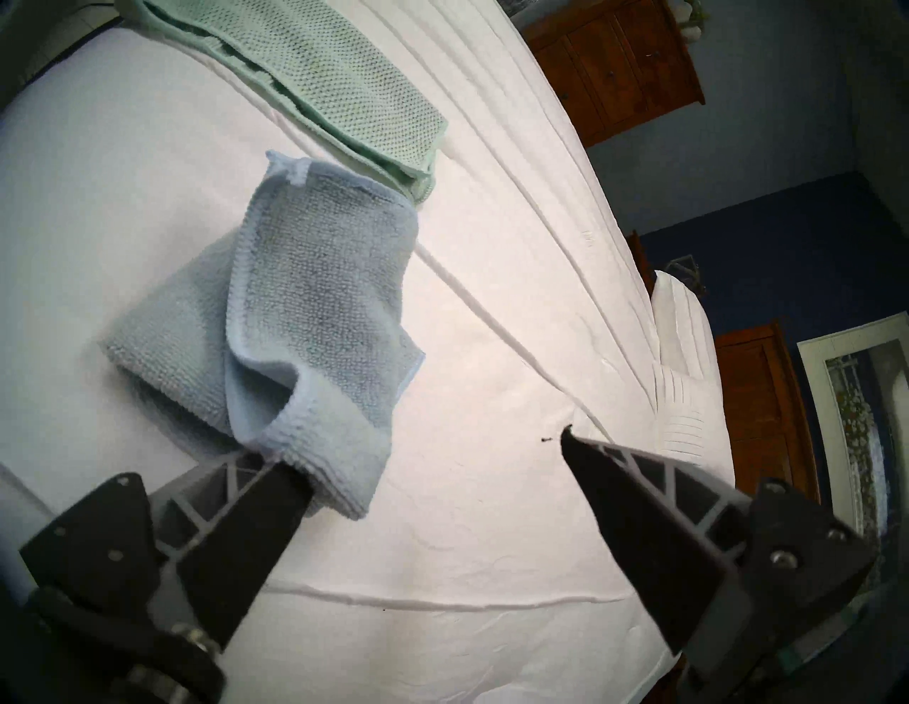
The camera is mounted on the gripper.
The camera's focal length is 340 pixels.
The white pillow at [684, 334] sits 48 inches from the camera.
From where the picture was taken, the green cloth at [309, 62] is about 8 inches away.
